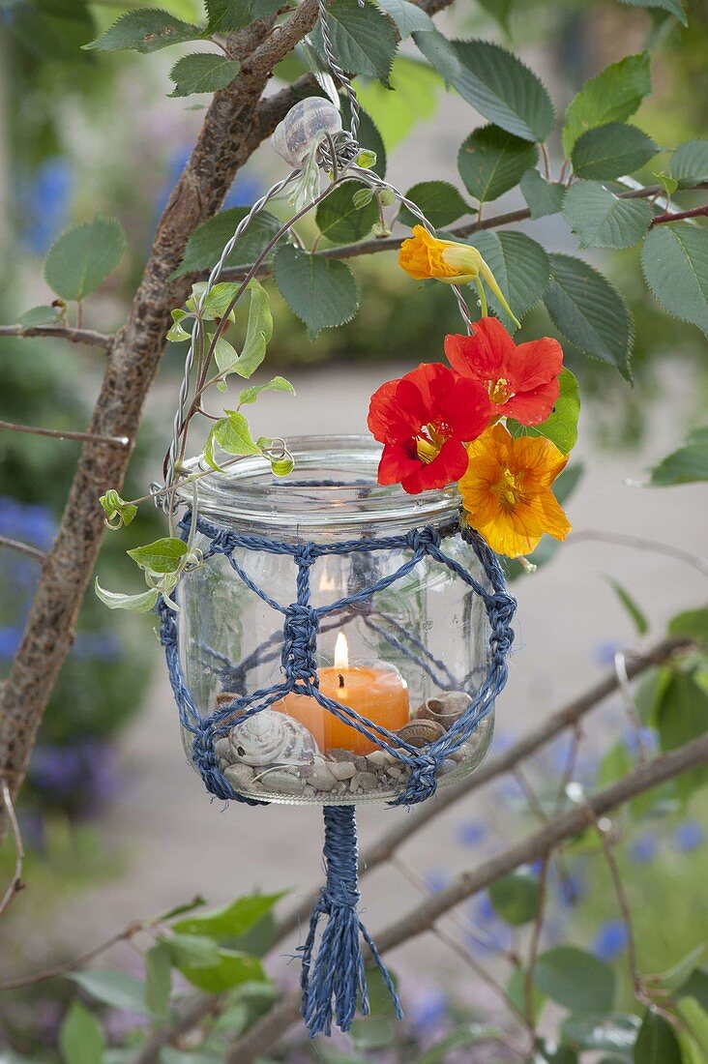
1. How long is the seashell located at <272, 741> please in cm? Round it. Tell me briefly.
3 cm end to end.
2. How long is the blue twine tassel located at <339, 935> please in cm? Round it. Tell me briefly.
8 cm end to end.
3. How long is the clear glass jar rim located at <310, 497> please in cm? Round it. Tell me briefly.
9 cm end to end.
4. How long is the blue macrame net located at <299, 674> please in cm? Round it. Tell me briefly.
17 cm end to end.
5. How much is the width of the blue macrame net located at <299, 674> in cm? Round it. Tell me briefly.
10 cm or so.
